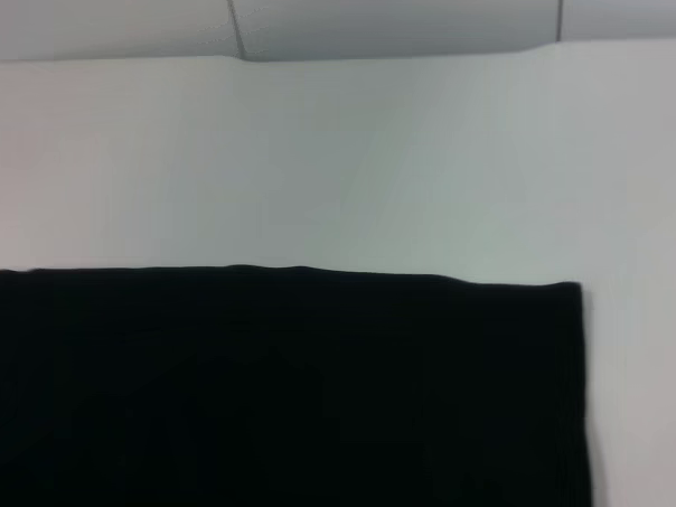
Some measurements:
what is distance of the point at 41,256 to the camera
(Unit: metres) That's 0.551 m.
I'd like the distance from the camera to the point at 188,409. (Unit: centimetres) The depth is 40.6 cm.
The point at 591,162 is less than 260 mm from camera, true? Nope
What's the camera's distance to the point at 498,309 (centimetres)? Maybe 43.3 cm.
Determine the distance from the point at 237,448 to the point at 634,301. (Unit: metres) About 0.257 m.
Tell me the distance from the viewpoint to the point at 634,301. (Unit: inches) Around 16.7 in.
